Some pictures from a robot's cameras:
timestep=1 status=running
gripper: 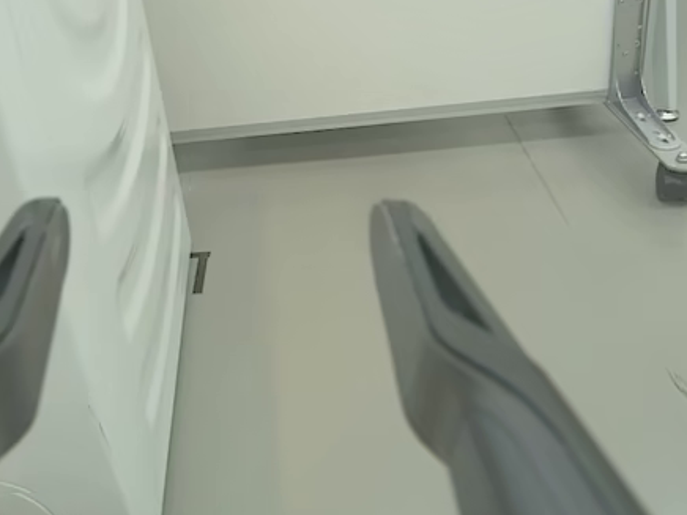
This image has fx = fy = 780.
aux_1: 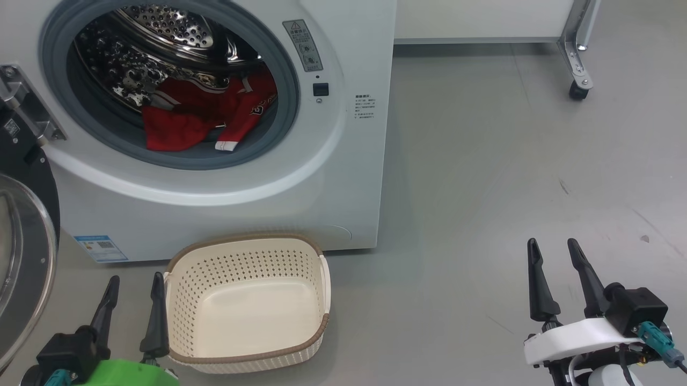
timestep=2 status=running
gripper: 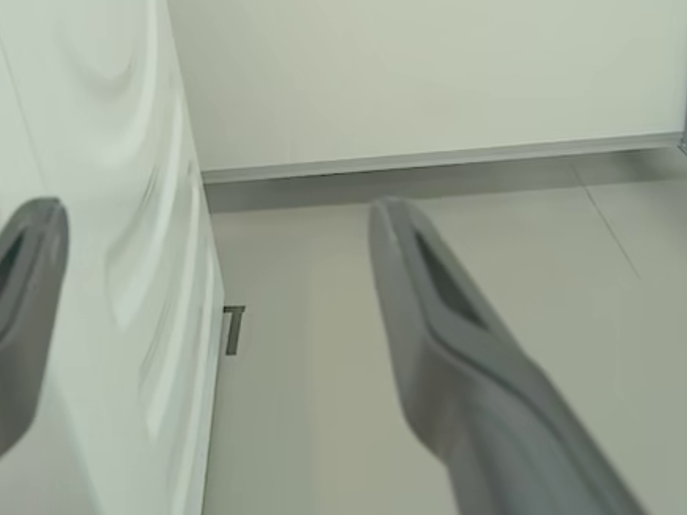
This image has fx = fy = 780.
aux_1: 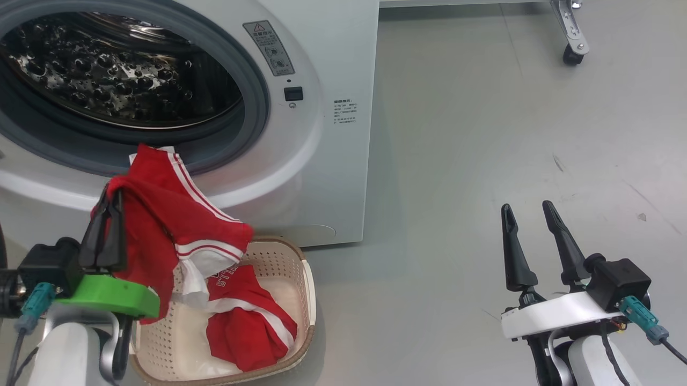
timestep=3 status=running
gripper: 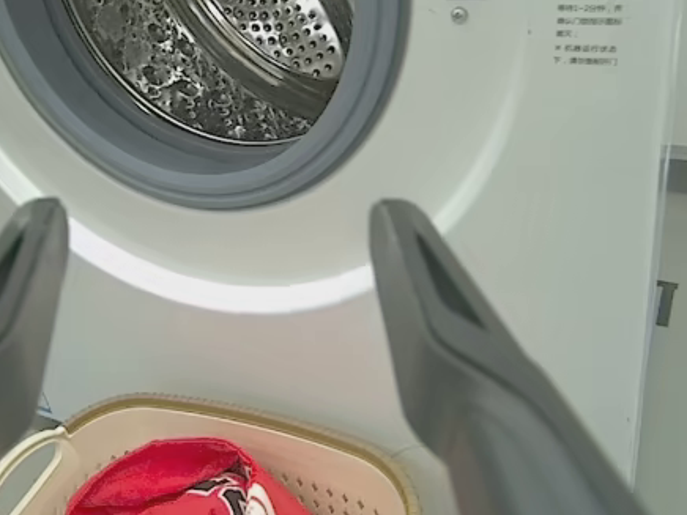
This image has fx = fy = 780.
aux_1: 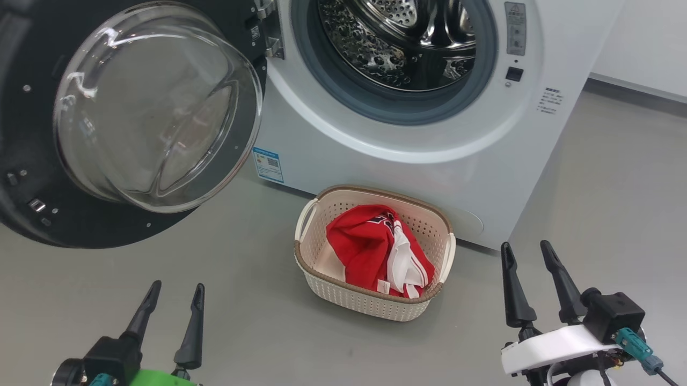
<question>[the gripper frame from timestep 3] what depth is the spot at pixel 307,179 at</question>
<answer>0.503 metres</answer>
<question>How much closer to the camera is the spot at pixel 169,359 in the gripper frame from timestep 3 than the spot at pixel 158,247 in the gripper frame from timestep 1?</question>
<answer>0.105 metres</answer>
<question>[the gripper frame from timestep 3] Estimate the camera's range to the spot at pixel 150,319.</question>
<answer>0.606 metres</answer>
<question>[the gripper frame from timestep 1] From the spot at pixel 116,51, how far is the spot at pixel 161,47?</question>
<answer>0.352 metres</answer>
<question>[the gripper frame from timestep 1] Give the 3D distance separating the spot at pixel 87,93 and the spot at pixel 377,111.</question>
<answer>0.580 metres</answer>
